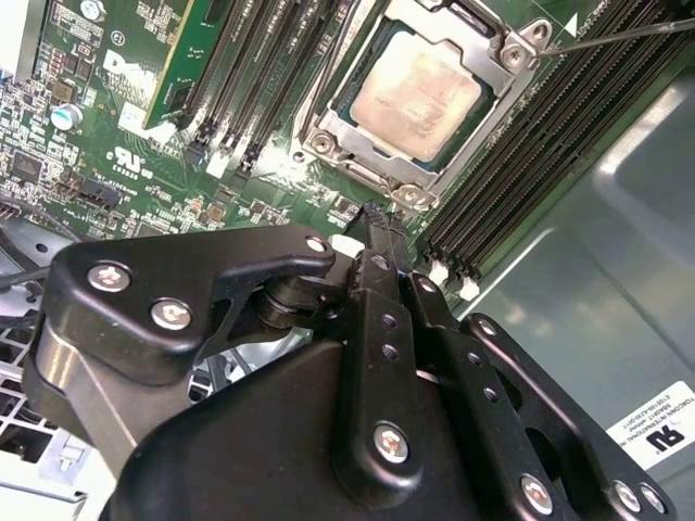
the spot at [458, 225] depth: 212 millimeters.
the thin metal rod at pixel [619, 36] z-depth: 153 millimeters.
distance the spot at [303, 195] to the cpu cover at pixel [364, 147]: 39 millimeters.
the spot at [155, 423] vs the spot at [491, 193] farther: The spot at [491, 193].
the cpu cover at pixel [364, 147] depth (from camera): 183 millimeters.
